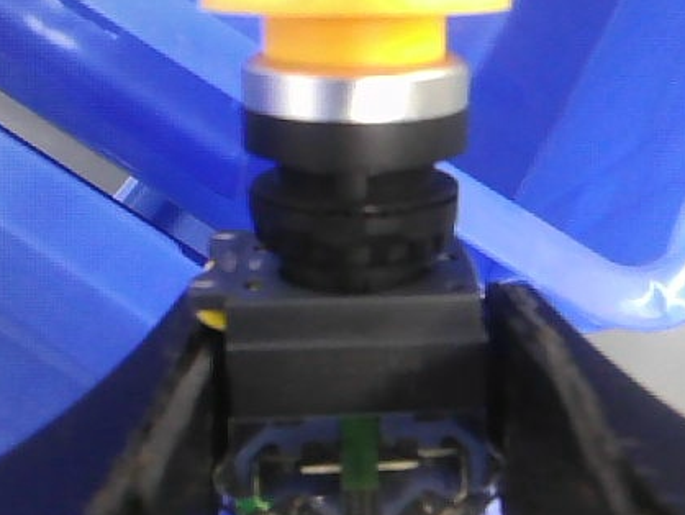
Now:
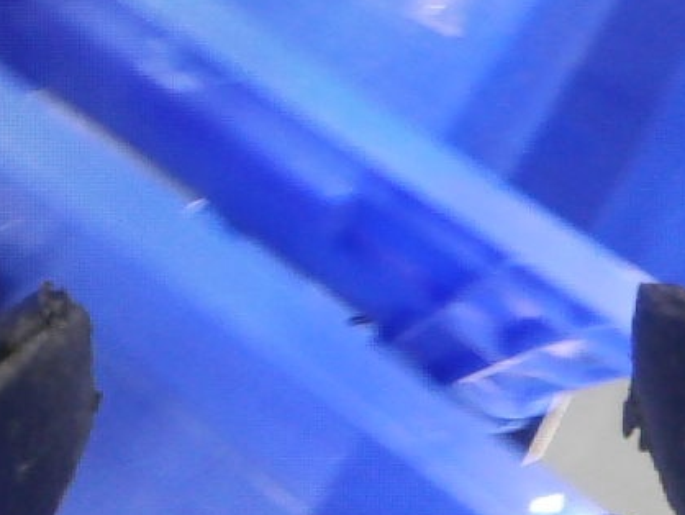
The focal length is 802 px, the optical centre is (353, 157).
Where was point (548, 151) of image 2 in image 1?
[483, 103]
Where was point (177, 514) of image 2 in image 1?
hidden
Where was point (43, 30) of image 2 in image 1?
out of view
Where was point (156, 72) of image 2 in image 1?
[36, 26]
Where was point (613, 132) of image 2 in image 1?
[549, 80]
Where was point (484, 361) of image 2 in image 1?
hidden
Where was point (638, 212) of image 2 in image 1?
[571, 160]
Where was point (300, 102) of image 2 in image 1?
[190, 53]
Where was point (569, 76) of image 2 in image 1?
[504, 25]
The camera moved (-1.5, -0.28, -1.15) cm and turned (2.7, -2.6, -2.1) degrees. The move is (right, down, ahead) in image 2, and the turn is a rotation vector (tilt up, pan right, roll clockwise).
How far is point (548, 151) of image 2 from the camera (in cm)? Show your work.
Match in image 1: (483, 103)
Lens distortion: small
Corrected for the turn = (483, 103) rotated by (-2.7, 2.6, 2.1) degrees = (522, 146)
Parallax in x = 522 - 548 = -26 px
Pixels from centre = 522 - 353 = 169 px
Depth = (focal length * move right - pixels from centre * move ahead) / parallax = (802 * (-1.5) - 169 * (-1.15)) / (-26) = (-1203 - (-194.35)) / (-26) = -1008.65 / (-26) = 38.8 cm
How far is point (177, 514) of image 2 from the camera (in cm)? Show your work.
Match in image 1: hidden, so can't triangulate
Depth by eye ≈ 28.9 cm
